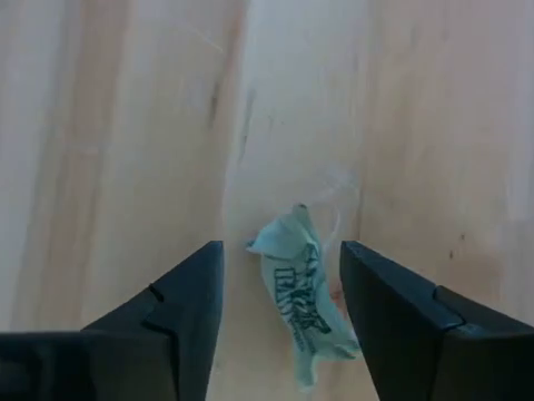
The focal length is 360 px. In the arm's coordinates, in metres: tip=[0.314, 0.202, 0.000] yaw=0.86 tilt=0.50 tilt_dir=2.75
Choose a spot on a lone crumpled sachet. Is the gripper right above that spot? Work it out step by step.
Lone crumpled sachet: pixel (297, 294)
Spot straight below the gripper: (290, 259)
Gap right in the picture ≈ 0.002 m
Gap up in the picture ≈ -0.010 m
Picture right, in the arm's axes = (cos(yaw), sin(yaw)) = (cos(0.86), sin(0.86)) = (0.652, 0.758)
Picture up, in the arm's axes = (-sin(yaw), cos(yaw)) = (-0.758, 0.652)
Move = gap right × picture right + gap up × picture up = 0.002 × (0.652, 0.758) + (-0.010) × (-0.758, 0.652) = (0.009, -0.005) m
Target = tip + move = (0.314, 0.202) + (0.009, -0.005) = (0.323, 0.197) m
Distance to move = √(0.009² + (-0.005)²) = 0.010 m
Lined up (within 0.02 m)? 0.010 < 0.02, so yes
